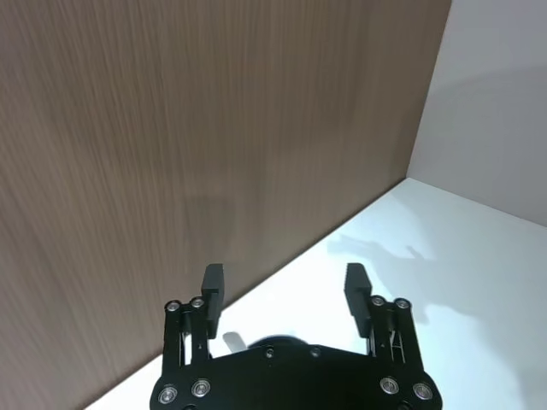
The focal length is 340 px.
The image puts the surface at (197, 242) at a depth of 35 cm.
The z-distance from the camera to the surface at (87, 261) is 26 cm.
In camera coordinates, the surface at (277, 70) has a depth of 34 cm.
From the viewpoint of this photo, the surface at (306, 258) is 53 cm away.
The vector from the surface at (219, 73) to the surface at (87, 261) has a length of 19 cm.
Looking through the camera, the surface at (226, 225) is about 37 cm away.
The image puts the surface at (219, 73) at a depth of 29 cm.
